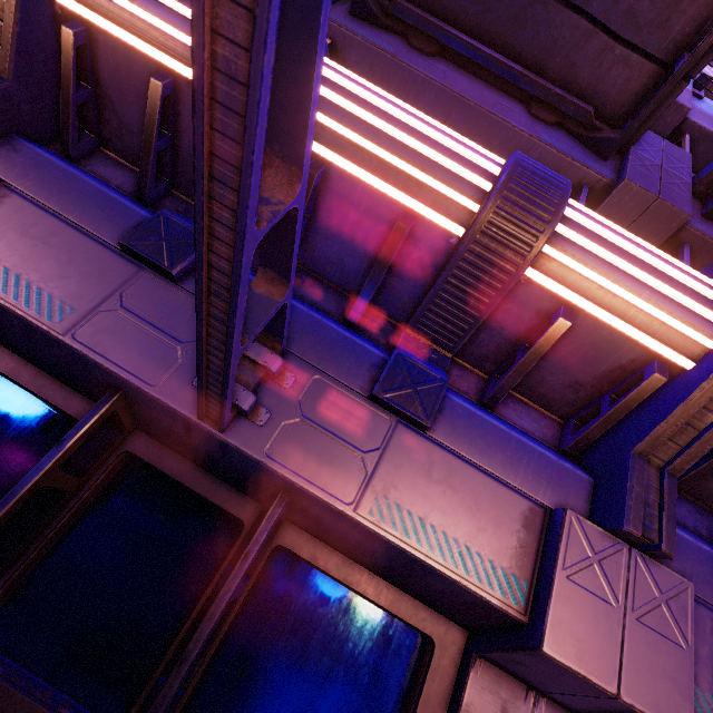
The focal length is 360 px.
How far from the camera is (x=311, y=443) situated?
6.81 feet

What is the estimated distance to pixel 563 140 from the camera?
438cm

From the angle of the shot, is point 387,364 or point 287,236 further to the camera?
point 387,364

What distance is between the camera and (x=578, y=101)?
4.29 meters

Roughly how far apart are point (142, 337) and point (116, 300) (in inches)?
12.0

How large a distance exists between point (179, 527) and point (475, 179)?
9.47 ft

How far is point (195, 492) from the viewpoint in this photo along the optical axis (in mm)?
2371

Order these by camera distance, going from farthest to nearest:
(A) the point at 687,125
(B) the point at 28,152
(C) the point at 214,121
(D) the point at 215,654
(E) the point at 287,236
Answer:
1. (A) the point at 687,125
2. (B) the point at 28,152
3. (D) the point at 215,654
4. (E) the point at 287,236
5. (C) the point at 214,121

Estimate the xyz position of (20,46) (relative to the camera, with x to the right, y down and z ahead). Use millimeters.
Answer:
(-2164, -1999, 2297)

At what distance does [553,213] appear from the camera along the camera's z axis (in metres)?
2.05

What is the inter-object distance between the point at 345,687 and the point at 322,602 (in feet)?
1.55

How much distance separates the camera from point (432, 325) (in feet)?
8.45

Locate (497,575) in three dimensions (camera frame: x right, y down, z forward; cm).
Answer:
(79, 123, 200)

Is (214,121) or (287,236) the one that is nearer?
(214,121)

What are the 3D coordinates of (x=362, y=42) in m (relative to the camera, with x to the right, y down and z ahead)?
(0.07, -3.80, 4.32)

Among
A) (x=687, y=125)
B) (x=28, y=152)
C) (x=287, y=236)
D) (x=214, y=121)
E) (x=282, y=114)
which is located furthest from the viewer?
(x=687, y=125)

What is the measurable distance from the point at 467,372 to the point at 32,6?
147 inches

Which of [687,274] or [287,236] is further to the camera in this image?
[687,274]

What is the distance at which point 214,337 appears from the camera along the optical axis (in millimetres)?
1422

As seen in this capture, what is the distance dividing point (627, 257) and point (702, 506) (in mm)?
2067

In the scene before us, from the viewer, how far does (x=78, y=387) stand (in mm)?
2324

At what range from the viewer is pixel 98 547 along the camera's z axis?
2203mm

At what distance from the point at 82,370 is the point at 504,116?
501 cm
